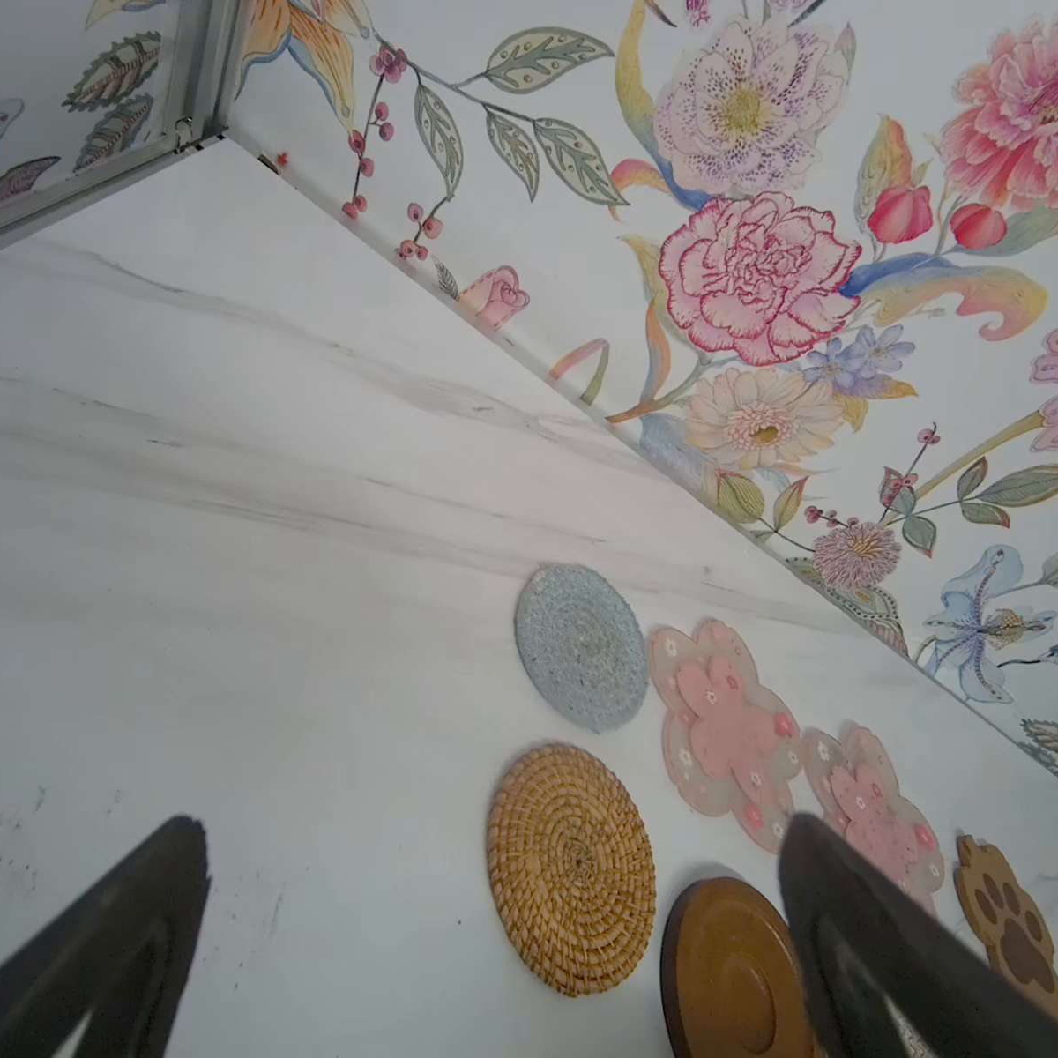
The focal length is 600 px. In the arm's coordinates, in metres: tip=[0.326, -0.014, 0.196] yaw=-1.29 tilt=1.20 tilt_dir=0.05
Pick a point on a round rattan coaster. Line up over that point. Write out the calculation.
Round rattan coaster: at (569, 857)
Going straight down, the gripper lands at: (227, 954)
Offset right in the picture ≈ 0.158 m
Offset up in the picture ≈ 0.043 m
Picture right, in the arm's axes = (cos(yaw), sin(yaw)) = (cos(-1.29), sin(-1.29)) = (0.277, -0.961)
Picture up, in the arm's axes = (-sin(yaw), cos(yaw)) = (0.961, 0.277)
Move = offset right * picture right + offset up * picture up = 0.158 * (0.277, -0.961) + 0.043 * (0.961, 0.277) = (0.085, -0.140) m
New position = tip + move = (0.326, -0.014) + (0.085, -0.140) = (0.411, -0.154) m
Length of the move = sqrt(0.085^2 + (-0.140)^2) = 0.164 m
Lined up to begin with (within 0.02 m)? 0.164 >= 0.02, so no
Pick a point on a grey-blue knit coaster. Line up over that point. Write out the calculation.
Grey-blue knit coaster: at (576, 626)
Going straight down, the gripper lands at: (227, 954)
Offset right in the picture ≈ 0.175 m
Offset up in the picture ≈ 0.172 m
Picture right, in the arm's axes = (cos(yaw), sin(yaw)) = (cos(-1.29), sin(-1.29)) = (0.277, -0.961)
Picture up, in the arm's axes = (-sin(yaw), cos(yaw)) = (0.961, 0.277)
Move = offset right * picture right + offset up * picture up = 0.175 * (0.277, -0.961) + 0.172 * (0.961, 0.277) = (0.214, -0.121) m
New position = tip + move = (0.326, -0.014) + (0.214, -0.121) = (0.540, -0.135) m
Length of the move = sqrt(0.214^2 + (-0.121)^2) = 0.246 m
Lined up to begin with (within 0.02 m)? 0.246 >= 0.02, so no
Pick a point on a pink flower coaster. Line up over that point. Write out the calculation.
Pink flower coaster: at (728, 733)
Going straight down, the gripper lands at: (227, 954)
Offset right in the picture ≈ 0.309 m
Offset up in the picture ≈ 0.130 m
Picture right, in the arm's axes = (cos(yaw), sin(yaw)) = (cos(-1.29), sin(-1.29)) = (0.277, -0.961)
Picture up, in the arm's axes = (-sin(yaw), cos(yaw)) = (0.961, 0.277)
Move = offset right * picture right + offset up * picture up = 0.309 * (0.277, -0.961) + 0.130 * (0.961, 0.277) = (0.211, -0.261) m
New position = tip + move = (0.326, -0.014) + (0.211, -0.261) = (0.537, -0.275) m
Length of the move = sqrt(0.211^2 + (-0.261)^2) = 0.336 m
Lined up to begin with (within 0.02 m)? 0.336 >= 0.02, so no
